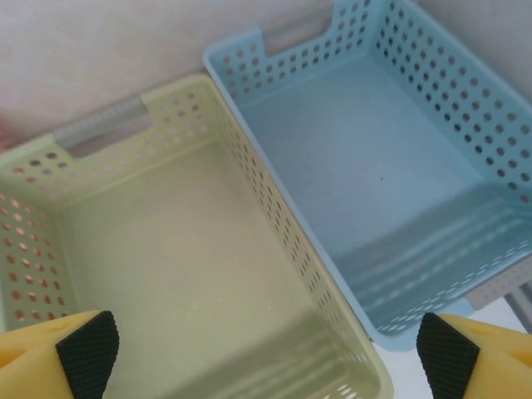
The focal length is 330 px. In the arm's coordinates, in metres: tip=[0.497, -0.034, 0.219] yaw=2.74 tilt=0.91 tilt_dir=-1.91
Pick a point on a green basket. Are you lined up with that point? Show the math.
Green basket: at (166, 249)
Spot straight below the gripper: (285, 350)
Gap right in the picture ≈ -0.112 m
Gap up in the picture ≈ 0.087 m
Picture right, in the arm's axes = (cos(yaw), sin(yaw)) = (cos(2.74), sin(2.74)) = (-0.920, 0.391)
Picture up, in the arm's axes = (-sin(yaw), cos(yaw)) = (-0.391, -0.920)
Move = gap right × picture right + gap up × picture up = -0.112 × (-0.920, 0.391) + 0.087 × (-0.391, -0.920) = (0.069, -0.124) m
New position = tip + move = (0.497, -0.034) + (0.069, -0.124) = (0.566, -0.158) m
Distance to move = √(0.069² + (-0.124)²) = 0.142 m
Lined up (within 0.02 m)? 0.142 ≥ 0.02, so no
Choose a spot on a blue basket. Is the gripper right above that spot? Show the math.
Blue basket: at (349, 166)
Spot straight below the gripper: (285, 350)
Gap right in the picture ≈ 0.070 m
Gap up in the picture ≈ 0.174 m
Picture right, in the arm's axes = (cos(yaw), sin(yaw)) = (cos(2.74), sin(2.74)) = (-0.920, 0.391)
Picture up, in the arm's axes = (-sin(yaw), cos(yaw)) = (-0.391, -0.920)
Move = gap right × picture right + gap up × picture up = 0.070 × (-0.920, 0.391) + 0.174 × (-0.391, -0.920) = (-0.132, -0.133) m
New position = tip + move = (0.497, -0.034) + (-0.132, -0.133) = (0.365, -0.167) m
Distance to move = √((-0.132)² + (-0.133)²) = 0.187 m
Lined up (within 0.02 m)? 0.187 ≥ 0.02, so no
